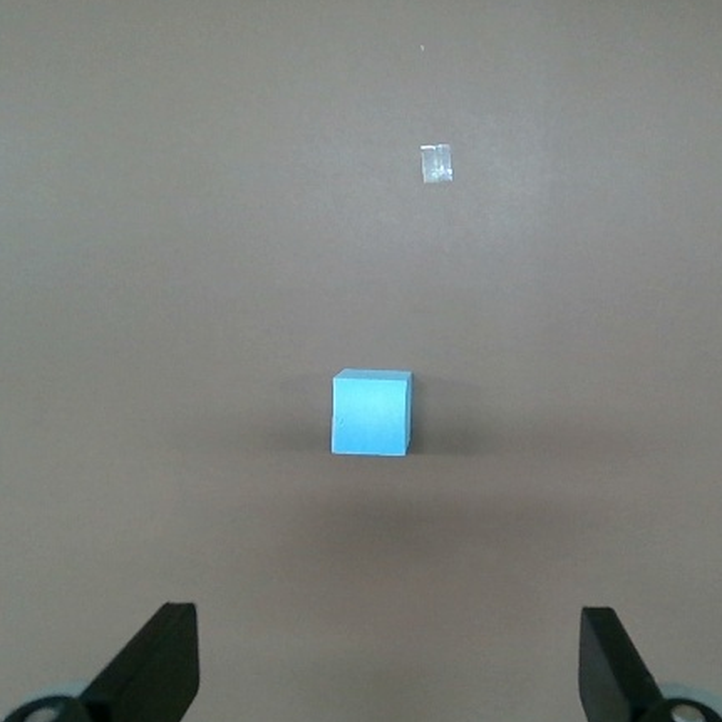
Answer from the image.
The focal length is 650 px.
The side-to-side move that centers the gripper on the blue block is 37 mm left.
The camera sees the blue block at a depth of 514 mm.
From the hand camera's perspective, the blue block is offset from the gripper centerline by 11 mm up.
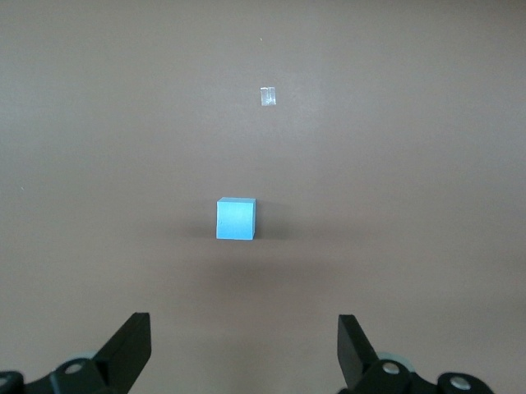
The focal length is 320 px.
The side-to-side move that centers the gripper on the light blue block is 37 mm left.
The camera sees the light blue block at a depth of 514 mm.
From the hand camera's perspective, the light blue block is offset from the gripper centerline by 11 mm up.
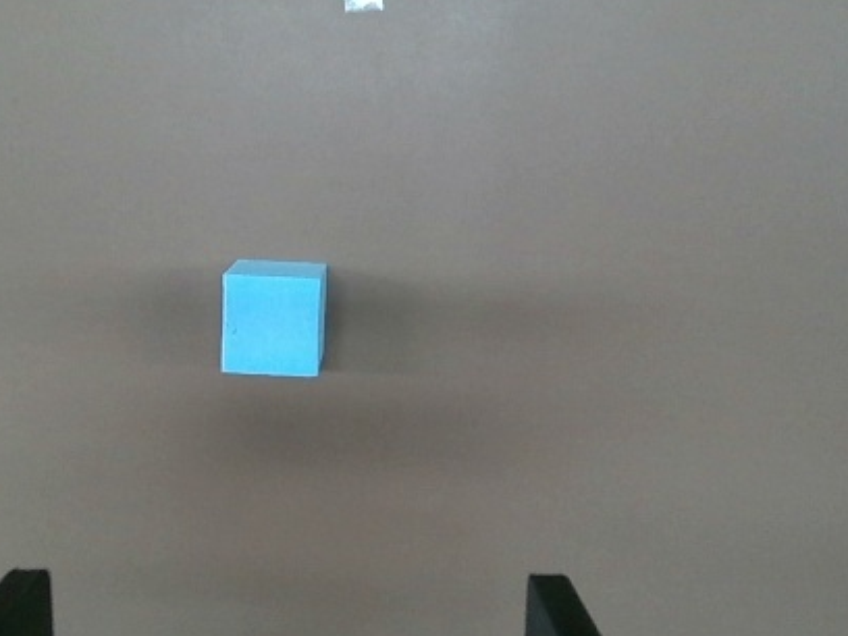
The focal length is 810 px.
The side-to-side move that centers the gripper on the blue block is 31 mm left.
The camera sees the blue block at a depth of 484 mm.
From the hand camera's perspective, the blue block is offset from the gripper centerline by 24 mm up.
